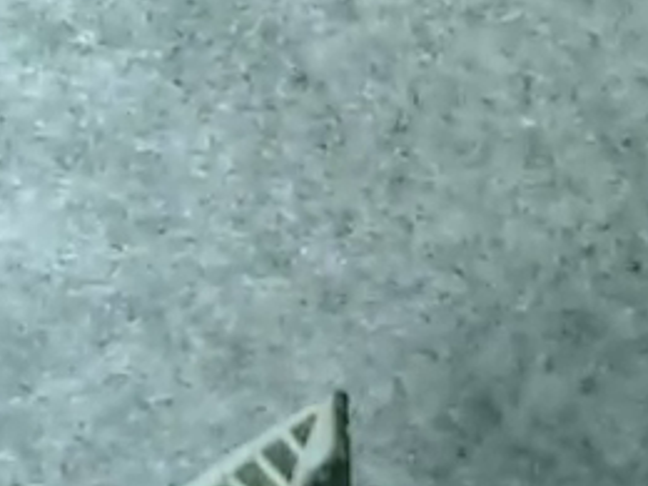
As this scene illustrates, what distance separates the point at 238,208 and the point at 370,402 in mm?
33

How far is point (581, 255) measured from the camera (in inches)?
6.15

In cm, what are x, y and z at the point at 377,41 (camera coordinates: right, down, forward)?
(0.7, -2.8, 15.6)

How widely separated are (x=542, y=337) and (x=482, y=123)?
3.1 centimetres

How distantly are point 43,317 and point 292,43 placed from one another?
50 millimetres

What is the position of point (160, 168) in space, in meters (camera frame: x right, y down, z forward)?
(-0.022, -0.010, 0.156)

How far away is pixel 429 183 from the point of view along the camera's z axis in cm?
15.6

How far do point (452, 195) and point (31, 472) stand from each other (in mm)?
68

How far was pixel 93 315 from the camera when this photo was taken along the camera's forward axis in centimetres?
15.7

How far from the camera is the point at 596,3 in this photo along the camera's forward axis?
156mm

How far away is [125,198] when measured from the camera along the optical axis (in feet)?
0.51

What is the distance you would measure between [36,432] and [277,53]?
0.06 meters

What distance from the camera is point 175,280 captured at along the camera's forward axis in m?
0.16

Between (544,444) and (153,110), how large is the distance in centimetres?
7.1

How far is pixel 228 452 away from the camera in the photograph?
0.515 feet

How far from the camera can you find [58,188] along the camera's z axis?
156 millimetres

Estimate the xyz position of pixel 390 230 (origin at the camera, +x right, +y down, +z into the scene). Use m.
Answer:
(0.009, -0.002, 0.156)

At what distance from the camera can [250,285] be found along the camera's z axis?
0.16m
